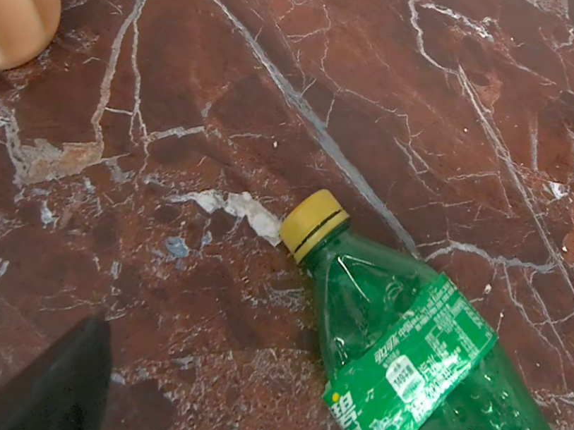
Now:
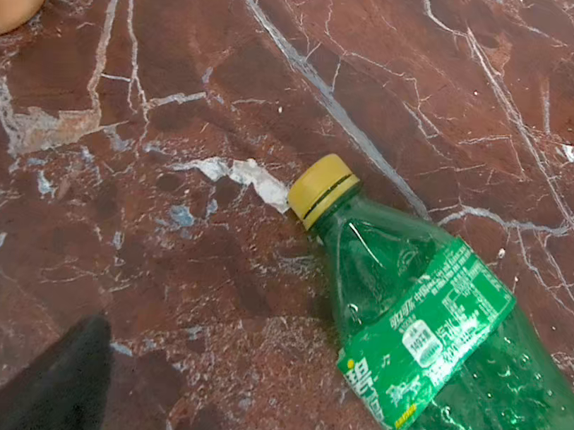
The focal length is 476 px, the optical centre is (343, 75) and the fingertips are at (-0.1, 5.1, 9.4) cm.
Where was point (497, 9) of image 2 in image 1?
[488, 47]
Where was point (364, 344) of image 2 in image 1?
[349, 378]
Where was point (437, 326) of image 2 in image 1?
[420, 361]
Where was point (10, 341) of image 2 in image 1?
[8, 367]
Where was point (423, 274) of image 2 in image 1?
[408, 310]
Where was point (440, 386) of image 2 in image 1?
[422, 421]
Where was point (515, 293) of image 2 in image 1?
[499, 330]
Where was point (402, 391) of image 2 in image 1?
[385, 426]
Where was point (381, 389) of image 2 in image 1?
[364, 423]
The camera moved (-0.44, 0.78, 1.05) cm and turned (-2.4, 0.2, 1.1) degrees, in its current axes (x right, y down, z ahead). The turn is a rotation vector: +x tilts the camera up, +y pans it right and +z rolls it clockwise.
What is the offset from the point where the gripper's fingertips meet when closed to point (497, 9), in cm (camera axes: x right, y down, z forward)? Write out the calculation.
In image 1: (488, 47)
Lens distortion: small, but non-square pixels can throw off triangulation
Depth by eye: about 31.4 cm
Right of the camera: about 10.2 cm
Down from the camera: about -4.1 cm
From the fingertips = (right, down, depth) - fingertips = (10.2, -4.1, 31.4) - (-0.1, 5.1, 9.4) = (10.3, -9.2, 22.0) cm
If I closed now, would that point be between the fingertips? no
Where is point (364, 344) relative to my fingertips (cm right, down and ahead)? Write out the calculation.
In image 1: (349, 378)
Lens distortion: small, but non-square pixels can throw off triangulation
Depth by eye: about 18.2 cm
Right of the camera: about 0.8 cm
Down from the camera: about 9.6 cm
From the fingertips = (right, down, depth) - fingertips = (0.8, 9.6, 18.2) - (-0.1, 5.1, 9.4) = (0.9, 4.5, 8.8) cm
If I closed now, would that point be between the fingertips? no
